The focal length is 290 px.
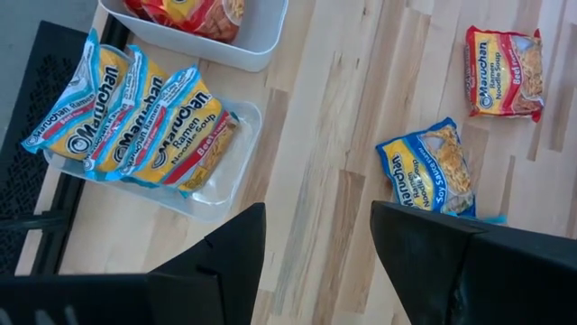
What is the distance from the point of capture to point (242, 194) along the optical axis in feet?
1.285

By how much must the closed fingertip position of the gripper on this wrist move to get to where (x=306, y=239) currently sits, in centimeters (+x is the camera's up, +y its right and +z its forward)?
(-8.2, 1.0, 28.9)

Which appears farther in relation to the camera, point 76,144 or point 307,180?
point 307,180

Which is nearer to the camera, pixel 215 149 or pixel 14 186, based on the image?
pixel 215 149

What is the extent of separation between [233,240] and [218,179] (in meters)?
0.326

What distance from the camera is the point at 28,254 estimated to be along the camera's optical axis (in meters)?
0.341

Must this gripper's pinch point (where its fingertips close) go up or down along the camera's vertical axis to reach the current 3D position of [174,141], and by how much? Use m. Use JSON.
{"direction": "up", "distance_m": 0.044}

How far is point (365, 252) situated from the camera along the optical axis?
40.8 centimetres

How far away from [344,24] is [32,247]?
49.6 centimetres

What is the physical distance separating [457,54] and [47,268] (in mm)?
627

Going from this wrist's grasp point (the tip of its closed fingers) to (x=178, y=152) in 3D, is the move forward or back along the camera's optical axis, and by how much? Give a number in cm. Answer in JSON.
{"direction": "forward", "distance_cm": 19.9}

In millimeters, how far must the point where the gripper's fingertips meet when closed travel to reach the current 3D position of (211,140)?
253

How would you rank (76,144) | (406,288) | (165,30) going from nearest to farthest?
1. (406,288)
2. (76,144)
3. (165,30)

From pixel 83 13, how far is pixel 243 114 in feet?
2.038

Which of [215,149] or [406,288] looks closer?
[406,288]

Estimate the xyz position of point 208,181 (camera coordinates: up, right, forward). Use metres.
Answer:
(-0.021, -0.109, 0.386)

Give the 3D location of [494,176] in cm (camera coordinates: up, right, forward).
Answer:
(-1.7, 30.9, 44.0)

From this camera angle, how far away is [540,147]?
1.487ft

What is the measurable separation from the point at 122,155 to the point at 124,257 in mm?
160

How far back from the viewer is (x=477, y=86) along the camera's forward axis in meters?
0.418

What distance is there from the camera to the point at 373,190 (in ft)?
1.360

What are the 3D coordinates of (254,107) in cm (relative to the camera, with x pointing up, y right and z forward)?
(7.8, -5.0, 39.9)

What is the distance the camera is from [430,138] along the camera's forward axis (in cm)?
40.1

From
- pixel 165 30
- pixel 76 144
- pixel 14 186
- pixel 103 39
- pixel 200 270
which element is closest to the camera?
pixel 200 270

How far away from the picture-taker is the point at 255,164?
396mm

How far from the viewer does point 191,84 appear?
291 millimetres

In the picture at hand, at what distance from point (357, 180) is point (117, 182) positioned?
0.313m
